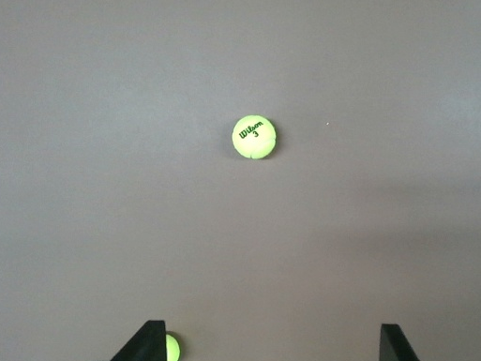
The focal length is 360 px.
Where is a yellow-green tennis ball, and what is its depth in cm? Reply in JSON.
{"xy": [254, 136], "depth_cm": 55.5}
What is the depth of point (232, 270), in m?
0.656
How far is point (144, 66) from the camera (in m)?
0.597
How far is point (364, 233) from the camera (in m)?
0.643
